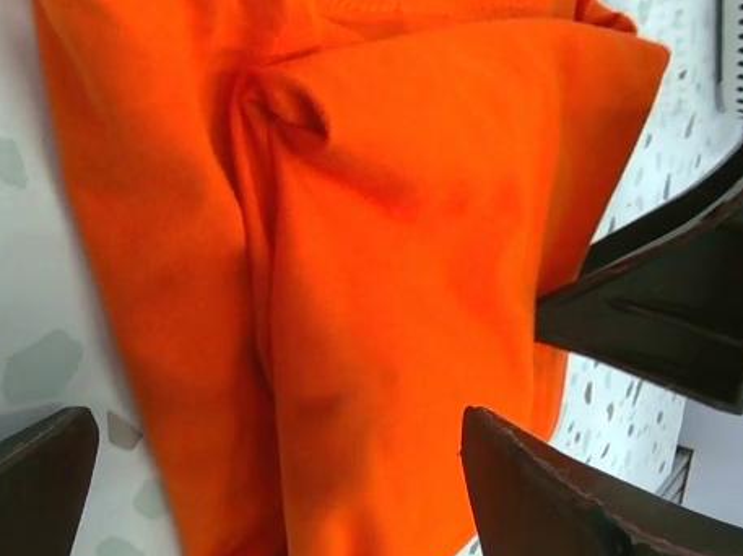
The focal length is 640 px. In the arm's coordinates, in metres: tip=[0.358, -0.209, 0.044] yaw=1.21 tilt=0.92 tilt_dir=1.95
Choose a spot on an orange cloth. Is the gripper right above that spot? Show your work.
Orange cloth: at (348, 135)
Spot straight below the gripper: (227, 398)
Error right in the picture ≈ 0.016 m
Error up in the picture ≈ 0.064 m
Picture right, in the arm's axes = (cos(yaw), sin(yaw)) = (cos(1.21), sin(1.21)) = (0.353, 0.936)
Picture up, in the arm's axes = (-sin(yaw), cos(yaw)) = (-0.936, 0.353)
Move = error right × picture right + error up × picture up = 0.016 × (0.353, 0.936) + 0.064 × (-0.936, 0.353) = (-0.054, 0.038) m
Target = tip + move = (0.358, -0.209) + (-0.054, 0.038) = (0.304, -0.171) m
Distance to move = √((-0.054)² + 0.038²) = 0.066 m
Lined up (within 0.02 m)? 0.066 ≥ 0.02, so no
